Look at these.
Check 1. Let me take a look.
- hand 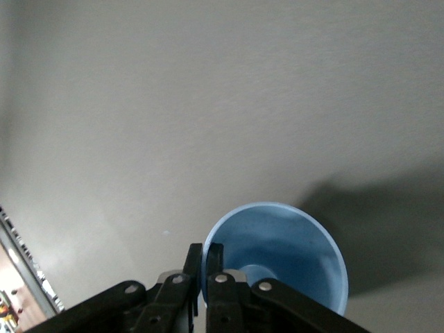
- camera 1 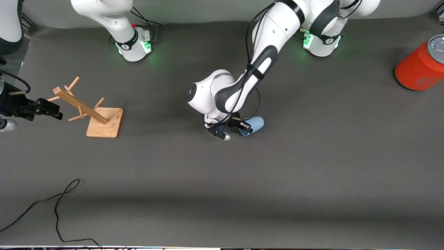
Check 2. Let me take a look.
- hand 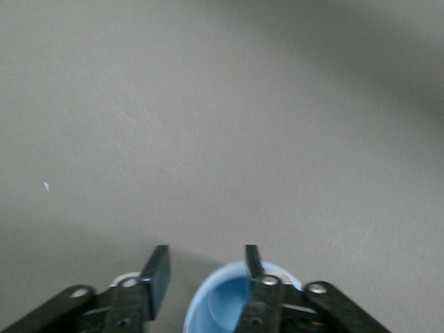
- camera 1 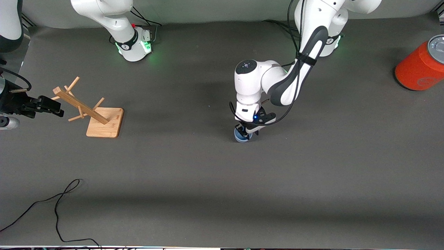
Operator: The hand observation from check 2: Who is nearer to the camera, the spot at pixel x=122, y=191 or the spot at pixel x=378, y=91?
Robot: the spot at pixel x=122, y=191
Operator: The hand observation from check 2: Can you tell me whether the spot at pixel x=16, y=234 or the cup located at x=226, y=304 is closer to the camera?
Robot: the cup located at x=226, y=304
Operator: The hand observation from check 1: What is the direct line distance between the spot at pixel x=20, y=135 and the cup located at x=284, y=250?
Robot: about 615 mm
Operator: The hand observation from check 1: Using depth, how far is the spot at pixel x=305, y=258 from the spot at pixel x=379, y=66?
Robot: about 120 mm
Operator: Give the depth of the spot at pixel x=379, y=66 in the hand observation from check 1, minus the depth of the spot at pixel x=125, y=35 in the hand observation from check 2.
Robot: -165 mm
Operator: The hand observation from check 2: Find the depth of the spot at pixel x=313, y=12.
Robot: about 336 mm
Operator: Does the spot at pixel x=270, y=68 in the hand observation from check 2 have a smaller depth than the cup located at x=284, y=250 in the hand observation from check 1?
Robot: no
